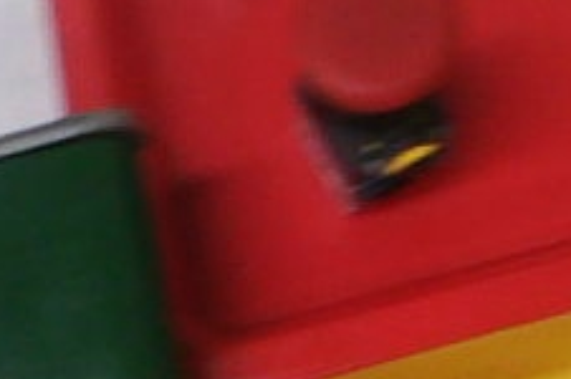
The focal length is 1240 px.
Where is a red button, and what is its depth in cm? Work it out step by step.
Pixel: (377, 16)
Endpoints: (301, 32), (453, 32)
Apparent size = 453 - 301 = 152 px
Physical size ≈ 3.4 cm
Distance from the camera = focal length × physical size / apparent size = 1240 × 3.4 / 152 = 27.7 cm
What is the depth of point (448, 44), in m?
0.280
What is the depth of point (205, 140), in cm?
35.5
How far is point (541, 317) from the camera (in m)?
0.308
